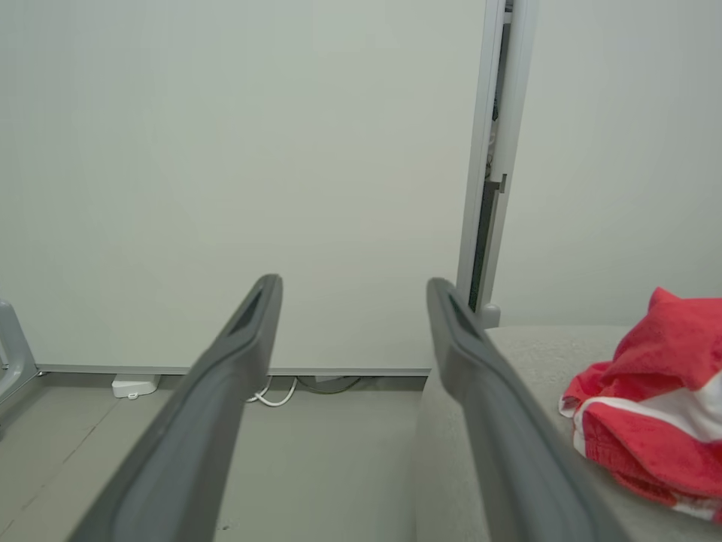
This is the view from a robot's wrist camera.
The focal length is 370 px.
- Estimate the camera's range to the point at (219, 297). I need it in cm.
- 74.9 cm
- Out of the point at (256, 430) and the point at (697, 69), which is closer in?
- the point at (697, 69)
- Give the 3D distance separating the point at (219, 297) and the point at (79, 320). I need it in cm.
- 32.2 cm
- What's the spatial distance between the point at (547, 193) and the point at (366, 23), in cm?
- 41.9 cm
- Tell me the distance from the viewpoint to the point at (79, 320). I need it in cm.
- 77.3 cm
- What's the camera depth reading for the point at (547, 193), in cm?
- 65.8 cm
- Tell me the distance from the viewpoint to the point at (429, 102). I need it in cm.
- 60.2 cm
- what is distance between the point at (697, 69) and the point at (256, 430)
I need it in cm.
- 102.3 cm
